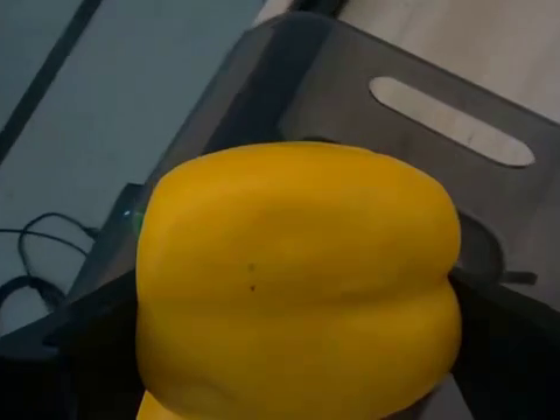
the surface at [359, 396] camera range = 2.9 inches.
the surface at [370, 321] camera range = 3.0 inches.
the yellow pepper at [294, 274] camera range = 2.9 inches.
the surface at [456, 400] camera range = 7.1 inches.
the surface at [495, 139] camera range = 7.8 inches.
